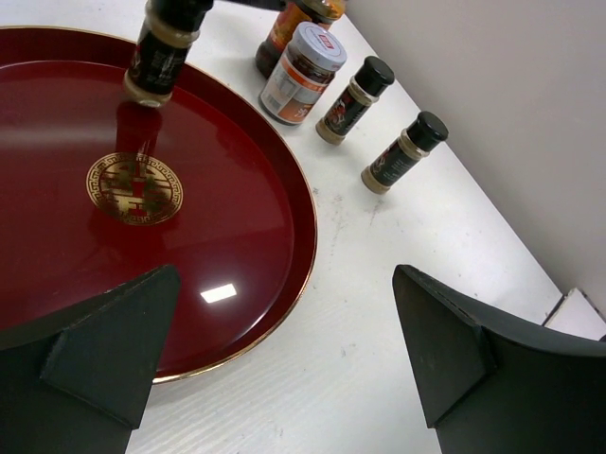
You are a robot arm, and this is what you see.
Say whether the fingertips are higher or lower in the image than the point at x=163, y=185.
Lower.
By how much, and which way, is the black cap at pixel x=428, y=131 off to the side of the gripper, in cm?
14.4 right
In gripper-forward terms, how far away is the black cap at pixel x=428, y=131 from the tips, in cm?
24.5
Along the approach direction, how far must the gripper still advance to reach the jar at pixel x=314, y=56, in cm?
28.5
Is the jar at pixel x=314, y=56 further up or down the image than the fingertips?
Up.
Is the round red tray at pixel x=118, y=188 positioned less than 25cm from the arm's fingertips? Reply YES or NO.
YES.
